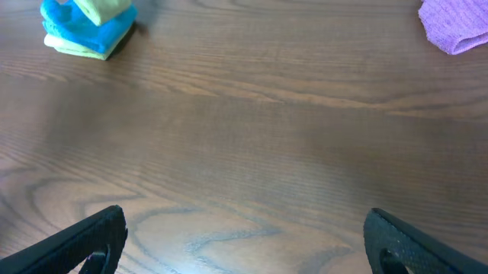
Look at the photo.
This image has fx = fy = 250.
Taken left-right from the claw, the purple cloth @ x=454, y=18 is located 11.7 inches right.
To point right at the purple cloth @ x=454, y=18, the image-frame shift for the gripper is up.
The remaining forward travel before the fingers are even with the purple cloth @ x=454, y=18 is 12.2 inches.
